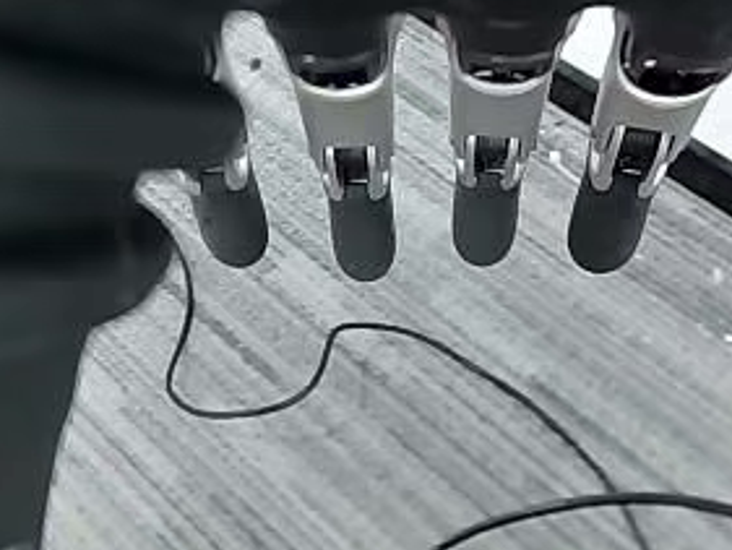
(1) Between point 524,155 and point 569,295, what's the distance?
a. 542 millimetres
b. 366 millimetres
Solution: a
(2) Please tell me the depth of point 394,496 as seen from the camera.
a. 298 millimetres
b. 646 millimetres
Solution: b
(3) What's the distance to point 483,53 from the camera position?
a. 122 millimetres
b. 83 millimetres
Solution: a
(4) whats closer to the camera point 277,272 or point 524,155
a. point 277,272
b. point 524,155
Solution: b
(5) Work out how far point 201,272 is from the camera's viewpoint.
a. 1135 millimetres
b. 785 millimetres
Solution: b
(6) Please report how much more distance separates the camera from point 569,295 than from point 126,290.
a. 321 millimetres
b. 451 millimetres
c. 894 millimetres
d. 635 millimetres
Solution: d
